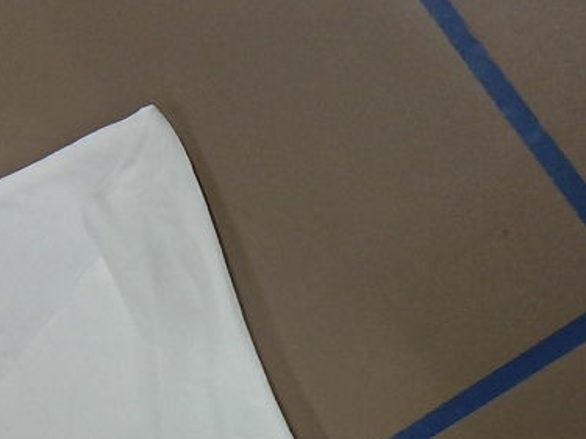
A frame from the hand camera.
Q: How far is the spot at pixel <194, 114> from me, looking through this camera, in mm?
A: 380 mm
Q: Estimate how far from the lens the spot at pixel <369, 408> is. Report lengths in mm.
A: 331 mm
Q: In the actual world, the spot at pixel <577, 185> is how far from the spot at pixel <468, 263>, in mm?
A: 56 mm
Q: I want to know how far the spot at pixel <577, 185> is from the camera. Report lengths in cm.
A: 29.8 cm
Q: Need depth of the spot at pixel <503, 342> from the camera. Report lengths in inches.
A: 12.1 in
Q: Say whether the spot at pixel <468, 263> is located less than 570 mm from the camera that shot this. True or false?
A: true
